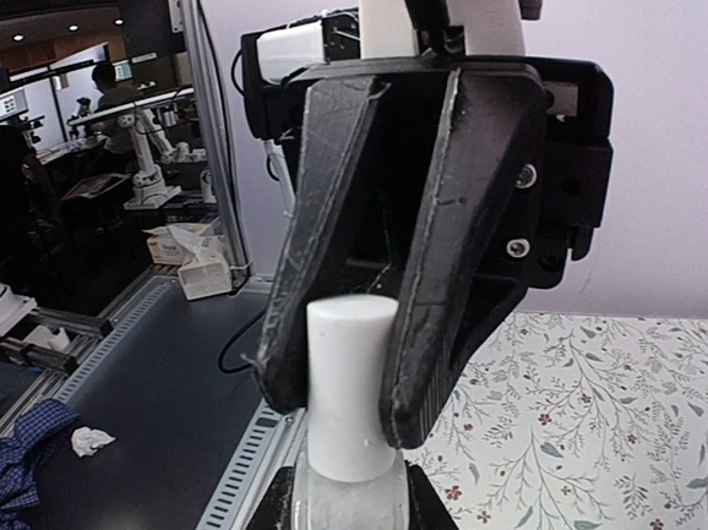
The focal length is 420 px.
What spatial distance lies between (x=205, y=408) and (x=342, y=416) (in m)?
0.557

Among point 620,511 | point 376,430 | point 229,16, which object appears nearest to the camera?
point 376,430

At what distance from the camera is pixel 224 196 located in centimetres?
74.8

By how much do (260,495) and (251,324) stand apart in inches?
13.18

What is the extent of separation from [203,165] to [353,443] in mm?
1234

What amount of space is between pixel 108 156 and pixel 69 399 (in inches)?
114.26

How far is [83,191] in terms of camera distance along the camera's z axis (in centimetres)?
265.1

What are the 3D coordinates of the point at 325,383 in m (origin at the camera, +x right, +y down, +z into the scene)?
(-0.004, 0.019, 0.064)

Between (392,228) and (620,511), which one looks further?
(620,511)

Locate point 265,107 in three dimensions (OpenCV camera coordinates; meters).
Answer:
(-0.095, -0.171, 0.423)

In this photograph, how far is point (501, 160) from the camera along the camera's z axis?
75mm

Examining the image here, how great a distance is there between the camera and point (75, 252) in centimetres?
281.1

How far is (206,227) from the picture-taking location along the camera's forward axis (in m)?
0.917

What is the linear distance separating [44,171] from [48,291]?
92.8 centimetres

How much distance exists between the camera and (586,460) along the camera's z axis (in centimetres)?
41.6

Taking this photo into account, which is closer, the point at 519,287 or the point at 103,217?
the point at 519,287

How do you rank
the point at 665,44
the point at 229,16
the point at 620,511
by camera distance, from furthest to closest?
1. the point at 229,16
2. the point at 665,44
3. the point at 620,511

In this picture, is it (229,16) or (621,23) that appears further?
(229,16)

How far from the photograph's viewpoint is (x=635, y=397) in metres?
0.483

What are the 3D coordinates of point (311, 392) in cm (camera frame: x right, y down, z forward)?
(-0.7, 2.1, 6.7)

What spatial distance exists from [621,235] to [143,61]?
0.973 m

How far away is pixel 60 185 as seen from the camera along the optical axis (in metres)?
2.820

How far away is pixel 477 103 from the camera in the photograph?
82 millimetres
